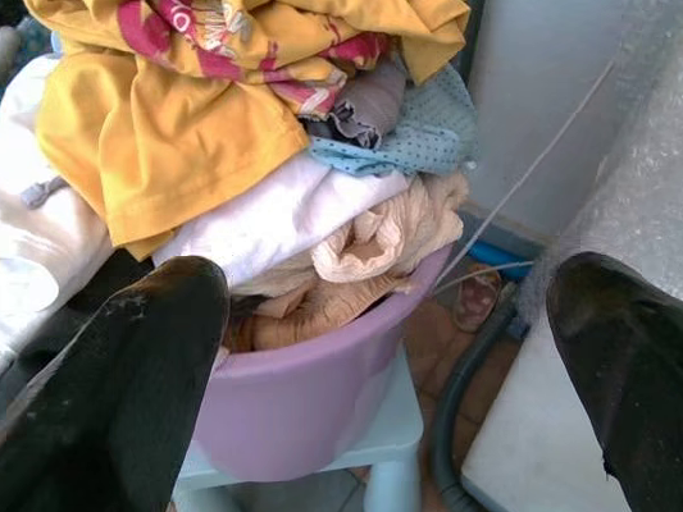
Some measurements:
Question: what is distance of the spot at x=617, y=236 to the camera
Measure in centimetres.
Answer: 34.5 cm

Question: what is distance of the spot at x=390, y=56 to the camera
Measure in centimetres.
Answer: 34.7 cm

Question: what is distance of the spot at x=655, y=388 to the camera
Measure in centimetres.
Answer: 6.8 cm

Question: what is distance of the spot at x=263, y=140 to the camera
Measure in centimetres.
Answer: 30.0 cm

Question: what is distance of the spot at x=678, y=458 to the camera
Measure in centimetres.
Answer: 6.5 cm

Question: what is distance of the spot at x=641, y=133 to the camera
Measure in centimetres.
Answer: 30.8 cm

